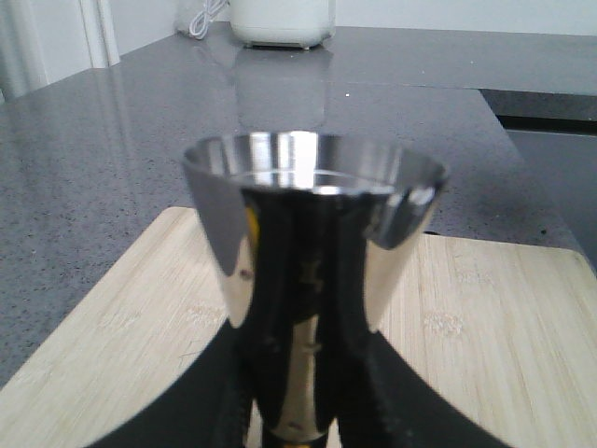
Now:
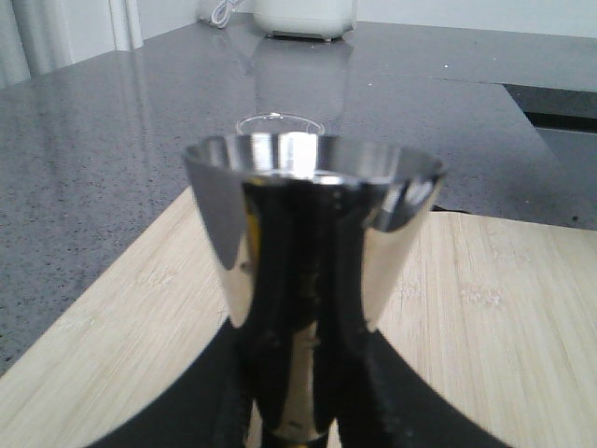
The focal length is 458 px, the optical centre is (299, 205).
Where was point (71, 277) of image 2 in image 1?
[36, 320]
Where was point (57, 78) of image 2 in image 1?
[30, 102]
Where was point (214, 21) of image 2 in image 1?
[192, 33]
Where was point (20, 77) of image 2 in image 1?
out of view
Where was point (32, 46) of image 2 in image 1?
[5, 69]
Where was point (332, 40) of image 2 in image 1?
[310, 48]
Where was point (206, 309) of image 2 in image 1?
[168, 353]
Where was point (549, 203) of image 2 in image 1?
[519, 216]
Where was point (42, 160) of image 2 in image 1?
[12, 191]
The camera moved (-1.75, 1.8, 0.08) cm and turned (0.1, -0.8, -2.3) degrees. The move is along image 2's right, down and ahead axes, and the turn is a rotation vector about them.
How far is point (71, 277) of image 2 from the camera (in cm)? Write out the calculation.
Same point in image 1: (36, 320)
Lens distortion: small
With the camera's turn undone = (36, 320) rotated by (-0.1, 0.8, 2.3) degrees = (40, 309)
Disparity in y = 309 − 277 = 32 px
Pixels from centre = 309 − 205 = 104 px
Depth = (focal length × move down − pixels from centre × move ahead) ÷ disparity = (458 × 1.8 − 104 × 0.08) ÷ 32 = (824.4 − 8.32) ÷ 32 = 816.08 ÷ 32 = 25.5 cm
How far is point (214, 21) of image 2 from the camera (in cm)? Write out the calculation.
Same point in image 1: (192, 33)
Lens distortion: small
With the camera's turn undone = (192, 33) rotated by (-0.1, 0.8, 2.3) degrees = (206, 30)
Disparity in y = 30 − 21 = 9 px, too small to triangulate
Depth by eye ≈ 101.4 cm
